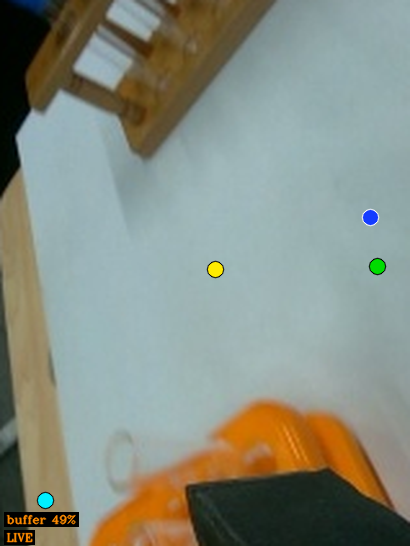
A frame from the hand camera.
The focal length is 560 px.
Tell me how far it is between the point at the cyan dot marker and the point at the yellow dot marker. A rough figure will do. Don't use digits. twenty-four centimetres
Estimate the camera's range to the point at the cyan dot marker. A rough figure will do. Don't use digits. forty-one centimetres
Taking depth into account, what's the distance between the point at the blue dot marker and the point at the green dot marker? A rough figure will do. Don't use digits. two centimetres
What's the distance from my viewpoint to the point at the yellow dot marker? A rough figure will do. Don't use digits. thirty centimetres
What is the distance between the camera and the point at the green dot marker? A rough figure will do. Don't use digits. twenty-two centimetres
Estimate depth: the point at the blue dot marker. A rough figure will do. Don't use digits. twenty-three centimetres
